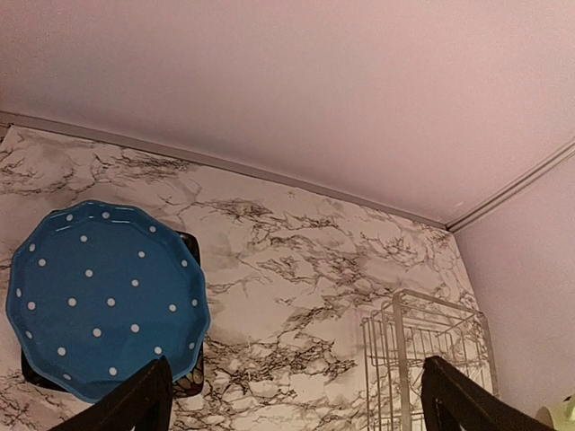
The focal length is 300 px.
Q1. When you look at this picture and think about how far things are from the camera, which would you say is nearer, pixel <337, 50> or pixel <61, 202>?
A1. pixel <61, 202>

Q2. When you look at this picture and think about how far things are from the camera, which would you say is nearer, pixel <419, 39> or pixel <455, 130>?
A2. pixel <419, 39>

Q3. When you look at this picture and think about how far things are from the camera, which would you say is nearer, pixel <261, 214> or pixel <139, 394>?
A3. pixel <139, 394>

Q4. How far are pixel <337, 50> and pixel <455, 130> from each other? [millimeters] Just the number.
A4. 317

Q5. Along the viewing direction, how far away is pixel <404, 29>? [millimeters] Just the number.
A5. 338

